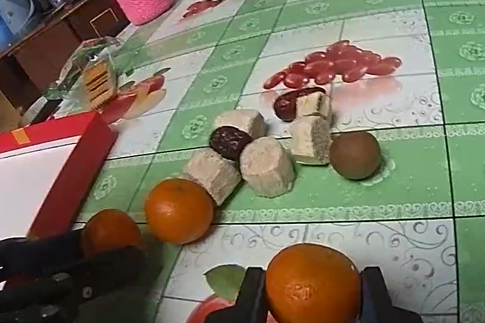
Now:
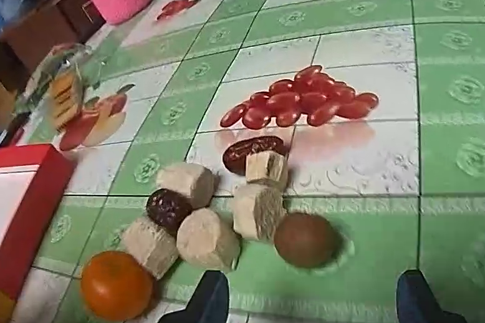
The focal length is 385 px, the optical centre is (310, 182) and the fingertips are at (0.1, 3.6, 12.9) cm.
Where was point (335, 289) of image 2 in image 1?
[383, 194]
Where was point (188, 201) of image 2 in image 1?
[248, 135]
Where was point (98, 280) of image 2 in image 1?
[163, 200]
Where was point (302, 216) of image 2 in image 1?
[353, 133]
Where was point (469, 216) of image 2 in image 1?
out of view
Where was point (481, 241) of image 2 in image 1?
out of view
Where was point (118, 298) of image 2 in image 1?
[182, 218]
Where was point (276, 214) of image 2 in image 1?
[326, 142]
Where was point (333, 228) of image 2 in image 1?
[378, 146]
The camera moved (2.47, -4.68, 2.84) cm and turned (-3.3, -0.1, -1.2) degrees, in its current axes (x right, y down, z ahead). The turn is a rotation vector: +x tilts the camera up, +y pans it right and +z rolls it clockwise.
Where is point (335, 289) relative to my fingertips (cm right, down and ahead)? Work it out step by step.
Same point in image 1: (383, 194)
Lens distortion: small
With the camera's turn undone = (383, 194) rotated by (3.3, 0.1, 1.2) degrees = (384, 173)
Shift in y = 173 - 289 = -116 px
Pixels from centre = 173 - 182 = -9 px
Depth = (focal length * move down - pixels from centre * move ahead) / shift = (385 * (-4.68) - (-9) * 2.84) / (-116) = (-1801.8 - (-25.56)) / (-116) = -1776.24 / (-116) = 15.3 cm
Right of the camera = (x - centre x) * depth / focal length = (335 - 310) * 15.3 / 385 = 1.0 cm
Down from the camera = (y - centre y) * depth / focal length = (289 - 182) * 15.3 / 385 = 4.3 cm
From the fingertips = (right, down, depth) - fingertips = (1.0, 4.3, 15.3) - (0.1, 3.6, 12.9) = (0.9, 0.7, 2.4) cm
Between the fingers? no
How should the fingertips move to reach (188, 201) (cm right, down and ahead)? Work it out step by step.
Same point in image 1: (248, 135)
Lens distortion: small
With the camera's turn undone = (248, 135) rotated by (3.3, 0.1, 1.2) degrees = (249, 111)
Shift in y = 111 - 201 = -90 px
Pixels from centre = 111 - 182 = -71 px
Depth = (focal length * move down - pixels from centre * move ahead) / shift = (385 * (-4.68) - (-71) * 2.84) / (-90) = (-1801.8 - (-201.64)) / (-90) = -1600.16 / (-90) = 17.8 cm
Right of the camera: about -5.8 cm
Down from the camera: about 0.9 cm
From the fingertips = (right, down, depth) - fingertips = (-5.8, 0.9, 17.8) - (0.1, 3.6, 12.9) = (-5.9, -2.7, 4.9) cm
Between the fingers? no
